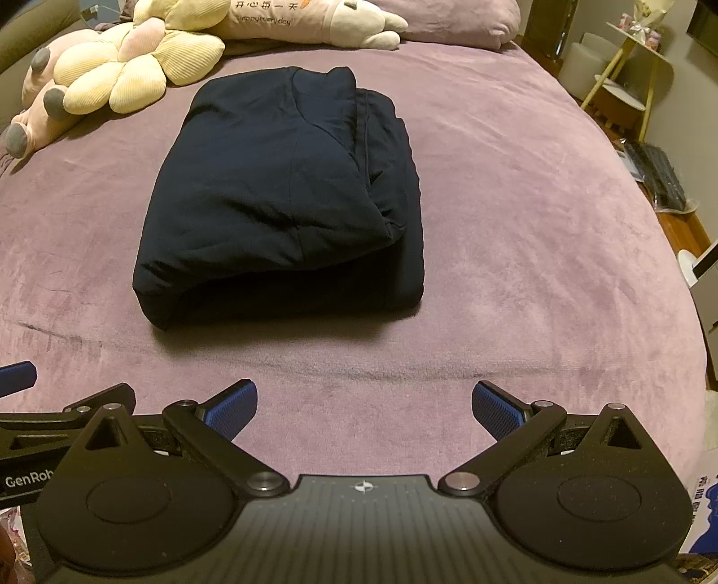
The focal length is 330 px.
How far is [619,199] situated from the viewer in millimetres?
383

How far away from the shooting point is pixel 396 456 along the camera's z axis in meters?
0.233

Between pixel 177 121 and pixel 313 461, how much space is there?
1.975ft

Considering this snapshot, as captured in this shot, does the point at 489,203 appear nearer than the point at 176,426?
No

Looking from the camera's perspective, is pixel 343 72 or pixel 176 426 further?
pixel 343 72

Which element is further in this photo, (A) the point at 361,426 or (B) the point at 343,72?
(B) the point at 343,72

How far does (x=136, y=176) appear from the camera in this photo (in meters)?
0.402

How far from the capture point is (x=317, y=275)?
24.3 centimetres

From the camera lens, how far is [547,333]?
10.84 inches

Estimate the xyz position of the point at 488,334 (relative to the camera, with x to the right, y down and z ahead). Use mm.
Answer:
(111, 26, 276)

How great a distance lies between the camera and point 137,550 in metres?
0.032

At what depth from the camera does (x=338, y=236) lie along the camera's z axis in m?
0.209

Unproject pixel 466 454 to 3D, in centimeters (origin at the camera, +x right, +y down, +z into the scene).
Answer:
(8.1, 11.6, 23.2)

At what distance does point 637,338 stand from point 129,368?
0.528 metres

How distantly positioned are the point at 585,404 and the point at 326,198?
0.914 feet

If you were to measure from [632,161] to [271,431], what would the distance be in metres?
2.229

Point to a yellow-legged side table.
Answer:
[623,96]

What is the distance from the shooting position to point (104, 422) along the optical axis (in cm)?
6.4
